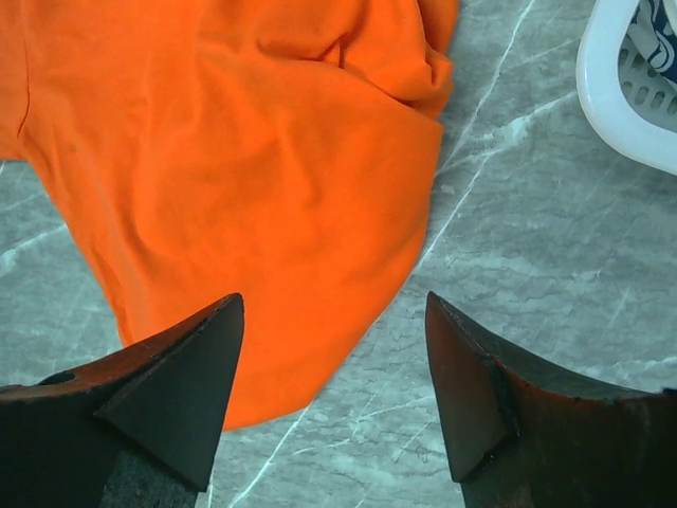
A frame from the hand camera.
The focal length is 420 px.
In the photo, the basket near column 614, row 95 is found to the right of the gripper.
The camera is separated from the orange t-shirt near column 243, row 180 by 263 millimetres.
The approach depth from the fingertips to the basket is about 62 millimetres.
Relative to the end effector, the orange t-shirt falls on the left.
